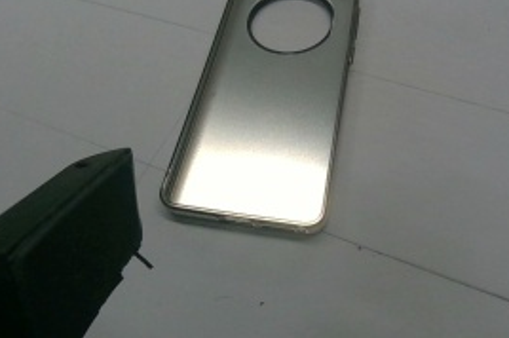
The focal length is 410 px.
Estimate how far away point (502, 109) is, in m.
0.213
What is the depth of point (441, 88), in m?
0.223
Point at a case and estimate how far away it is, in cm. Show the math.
Position in the image: (266, 105)
Edge pixels: (199, 82), (343, 107)
Apparent span = √((343 - 199)² + (107 - 82)²) = 146 px
Real span ≈ 8.3 cm
Distance = focal length · real span / apparent span = 410 · 8.3 / 146 = 23.3 cm
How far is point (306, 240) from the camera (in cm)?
18.7
